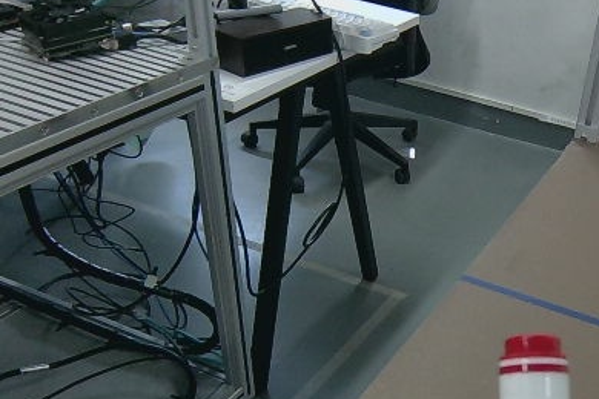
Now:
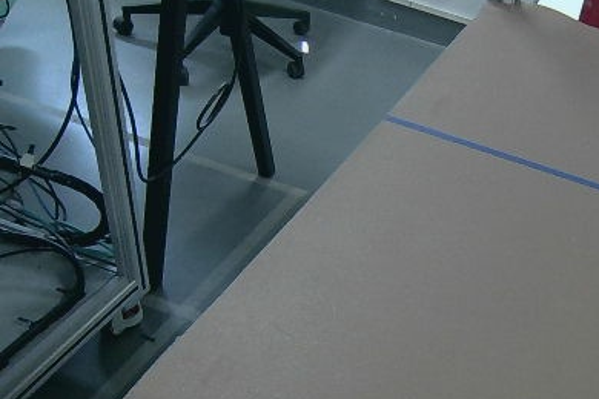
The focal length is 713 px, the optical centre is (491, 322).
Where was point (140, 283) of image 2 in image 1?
[246, 389]
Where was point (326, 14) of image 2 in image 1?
[433, 120]
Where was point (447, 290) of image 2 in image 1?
out of view
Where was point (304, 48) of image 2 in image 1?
[411, 154]
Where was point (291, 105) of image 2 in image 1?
[396, 209]
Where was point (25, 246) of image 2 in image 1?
[146, 354]
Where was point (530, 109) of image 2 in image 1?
out of view
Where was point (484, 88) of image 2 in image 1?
[563, 238]
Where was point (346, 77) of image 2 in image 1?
[449, 181]
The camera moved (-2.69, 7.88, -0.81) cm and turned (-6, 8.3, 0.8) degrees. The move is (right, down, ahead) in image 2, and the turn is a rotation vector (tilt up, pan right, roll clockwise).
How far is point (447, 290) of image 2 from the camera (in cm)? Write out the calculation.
Same point in image 1: out of view, so can't triangulate
Estimated depth ≈ 50.5 cm
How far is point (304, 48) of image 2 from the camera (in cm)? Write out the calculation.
Same point in image 1: (411, 154)
Lens distortion: small
With the camera's turn undone = (411, 154) rotated by (6, -8.3, -0.8) degrees = (296, 69)
Disparity in y = 69 - 48 = 21 px
Pixels from centre = 69 - 322 = -253 px
Depth = (focal length · move down - pixels from centre · move ahead) / disparity = (713 · 7.88 - (-253) · (-0.81)) / 21 = (5618.44 - 204.93) / 21 = 5413.51 / 21 = 257.8 cm
